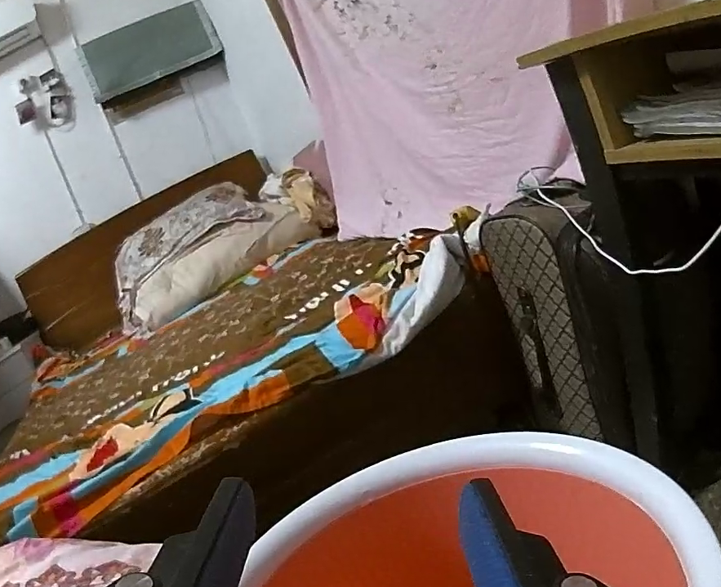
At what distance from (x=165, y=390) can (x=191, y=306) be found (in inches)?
35.50

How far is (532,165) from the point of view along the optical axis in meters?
1.049

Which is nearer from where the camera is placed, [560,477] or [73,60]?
[560,477]

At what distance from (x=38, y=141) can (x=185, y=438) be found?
91.28 inches

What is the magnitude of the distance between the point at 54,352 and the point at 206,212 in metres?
0.961

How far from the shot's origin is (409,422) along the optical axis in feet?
2.479

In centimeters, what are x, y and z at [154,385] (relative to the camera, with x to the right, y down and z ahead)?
(-48.3, 20.6, 109.8)

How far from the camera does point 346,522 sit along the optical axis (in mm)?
304

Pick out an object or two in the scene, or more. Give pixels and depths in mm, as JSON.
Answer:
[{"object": "bin", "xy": [663, 492], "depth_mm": 204}]

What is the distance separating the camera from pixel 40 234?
2.214m

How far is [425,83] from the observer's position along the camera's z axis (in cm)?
126.0

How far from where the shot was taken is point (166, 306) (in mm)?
1845

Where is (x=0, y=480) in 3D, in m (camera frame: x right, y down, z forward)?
(-0.776, 0.372, 0.820)

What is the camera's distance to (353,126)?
1.629 m

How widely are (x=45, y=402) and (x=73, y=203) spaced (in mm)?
1227

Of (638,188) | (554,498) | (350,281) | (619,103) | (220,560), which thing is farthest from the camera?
(350,281)

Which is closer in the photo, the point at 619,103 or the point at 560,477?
the point at 560,477

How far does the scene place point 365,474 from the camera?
1.053 feet
